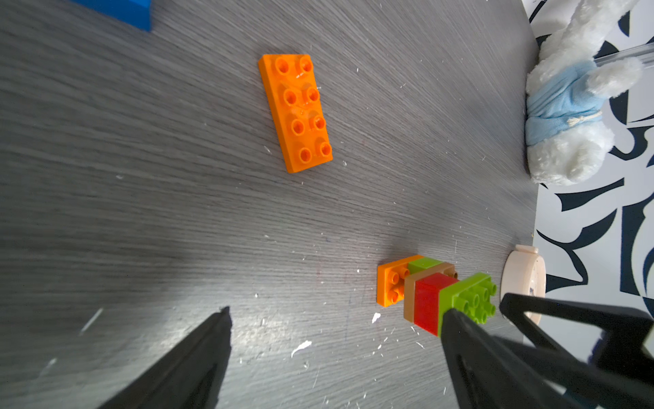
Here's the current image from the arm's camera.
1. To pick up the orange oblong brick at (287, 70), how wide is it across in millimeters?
32 mm
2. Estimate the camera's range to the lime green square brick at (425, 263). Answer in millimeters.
212 mm
